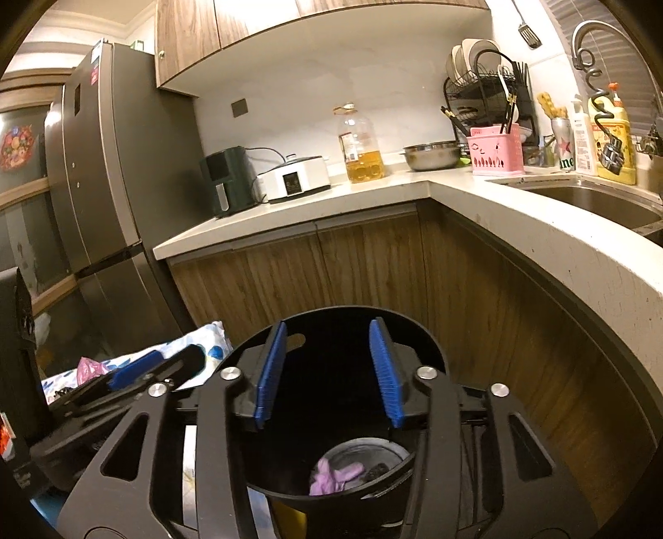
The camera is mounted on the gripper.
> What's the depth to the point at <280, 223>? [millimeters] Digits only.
714
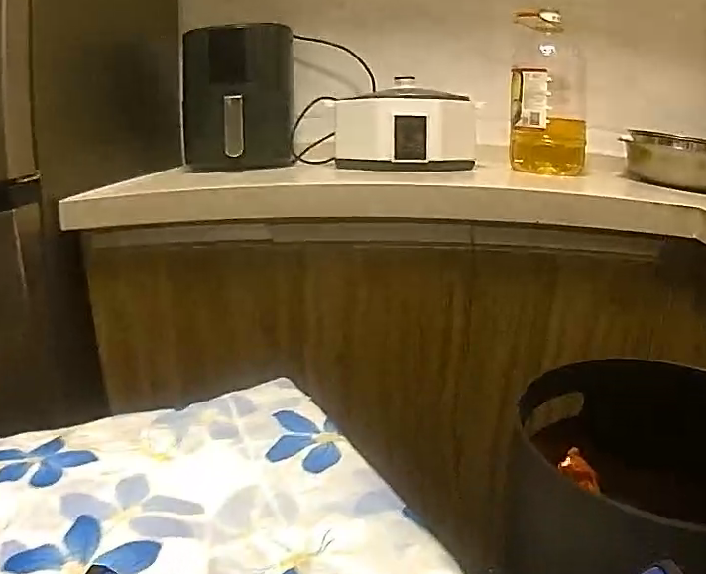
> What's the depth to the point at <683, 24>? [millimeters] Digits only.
1228
